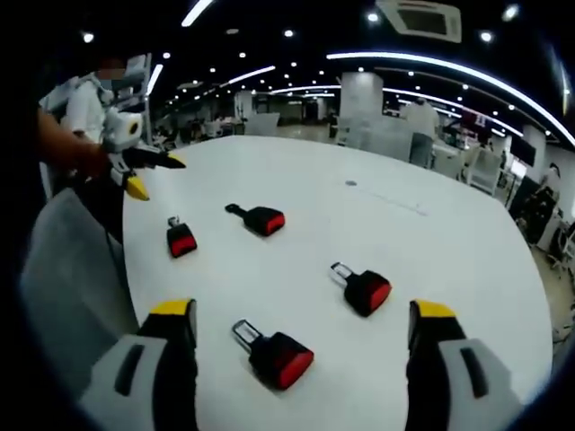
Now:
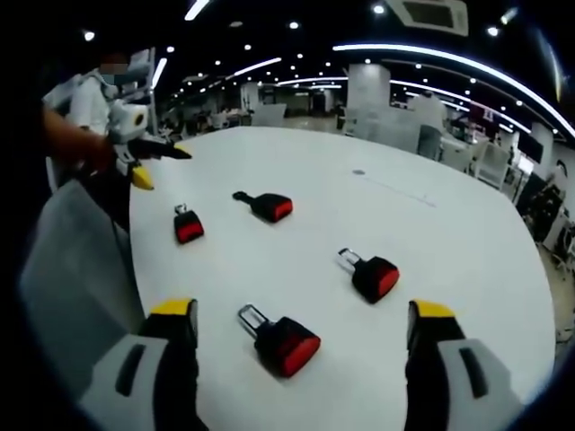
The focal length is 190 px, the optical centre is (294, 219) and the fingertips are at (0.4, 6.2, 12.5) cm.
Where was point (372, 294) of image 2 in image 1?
[364, 307]
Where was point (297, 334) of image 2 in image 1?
[291, 349]
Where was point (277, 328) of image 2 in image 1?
[271, 343]
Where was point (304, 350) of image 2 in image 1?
[298, 364]
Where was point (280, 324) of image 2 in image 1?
[274, 339]
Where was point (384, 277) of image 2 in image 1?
[376, 291]
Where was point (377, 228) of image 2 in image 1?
[369, 240]
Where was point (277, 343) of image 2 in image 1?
[271, 357]
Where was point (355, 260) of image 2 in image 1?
[347, 274]
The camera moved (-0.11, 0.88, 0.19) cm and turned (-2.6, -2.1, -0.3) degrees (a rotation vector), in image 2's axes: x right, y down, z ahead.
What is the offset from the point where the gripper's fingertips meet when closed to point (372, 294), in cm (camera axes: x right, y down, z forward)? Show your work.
In image 1: (364, 307)
Lens distortion: too large to triangulate
Estimated depth ≈ 19.3 cm
Right of the camera ≈ 9.0 cm
Down from the camera ≈ 8.5 cm
From the fingertips = (right, down, depth) - fingertips = (9.0, 8.5, 19.3) - (0.4, 6.2, 12.5) = (8.6, 2.3, 6.8) cm
Is that point where the fingertips would close? no
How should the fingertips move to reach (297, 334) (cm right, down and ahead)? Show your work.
In image 1: (291, 349)
Lens distortion: too large to triangulate
Estimated depth ≈ 14.6 cm
Right of the camera ≈ 0.3 cm
Down from the camera ≈ 10.2 cm
From the fingertips = (right, down, depth) - fingertips = (0.3, 10.2, 14.6) - (0.4, 6.2, 12.5) = (-0.1, 4.0, 2.1) cm
Is that point where the fingertips would close? no
